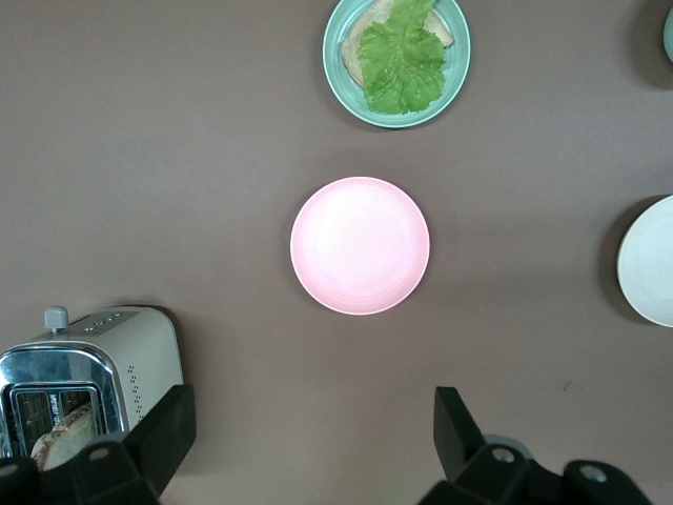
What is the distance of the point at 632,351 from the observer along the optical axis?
621mm

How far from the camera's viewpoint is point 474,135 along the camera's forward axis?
1.907 ft

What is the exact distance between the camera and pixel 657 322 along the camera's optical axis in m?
0.580

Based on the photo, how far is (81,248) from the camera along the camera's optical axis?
621mm

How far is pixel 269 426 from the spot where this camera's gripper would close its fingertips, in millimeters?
545

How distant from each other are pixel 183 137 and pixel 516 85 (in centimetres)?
48.2

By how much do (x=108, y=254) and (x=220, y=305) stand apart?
0.187m

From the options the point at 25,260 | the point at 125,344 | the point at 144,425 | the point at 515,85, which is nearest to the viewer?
the point at 144,425

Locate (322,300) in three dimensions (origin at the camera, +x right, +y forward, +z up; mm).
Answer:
(-26, 598, -63)

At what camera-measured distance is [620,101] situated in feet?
1.864

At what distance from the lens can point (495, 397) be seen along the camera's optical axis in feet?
2.095

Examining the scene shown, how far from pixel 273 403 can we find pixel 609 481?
2.004ft

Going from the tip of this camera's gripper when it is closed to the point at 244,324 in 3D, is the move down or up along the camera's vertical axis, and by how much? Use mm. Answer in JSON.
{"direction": "down", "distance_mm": 43}

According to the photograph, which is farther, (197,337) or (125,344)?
(197,337)

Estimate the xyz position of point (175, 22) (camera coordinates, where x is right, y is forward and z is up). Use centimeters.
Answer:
(-23.2, 56.9, 33.0)

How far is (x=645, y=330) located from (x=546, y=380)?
16.5cm

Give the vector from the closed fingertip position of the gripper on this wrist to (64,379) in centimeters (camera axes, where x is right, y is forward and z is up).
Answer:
(-31.0, 30.5, -8.0)

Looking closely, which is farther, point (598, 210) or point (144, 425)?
point (598, 210)

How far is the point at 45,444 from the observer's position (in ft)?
1.451

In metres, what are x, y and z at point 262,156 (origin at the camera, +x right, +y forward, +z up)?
(-0.113, 0.594, 0.147)

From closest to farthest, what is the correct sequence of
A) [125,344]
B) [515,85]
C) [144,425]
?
[144,425]
[125,344]
[515,85]

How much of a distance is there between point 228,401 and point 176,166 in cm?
37.4

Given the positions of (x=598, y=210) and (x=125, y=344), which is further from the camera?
(x=598, y=210)

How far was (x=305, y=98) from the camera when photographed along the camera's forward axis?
1.903ft

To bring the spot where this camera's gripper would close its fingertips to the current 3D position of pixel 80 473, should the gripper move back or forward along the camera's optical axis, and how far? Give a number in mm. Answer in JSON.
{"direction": "back", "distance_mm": 67}

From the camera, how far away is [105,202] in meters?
0.609

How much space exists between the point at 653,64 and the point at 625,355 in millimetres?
421
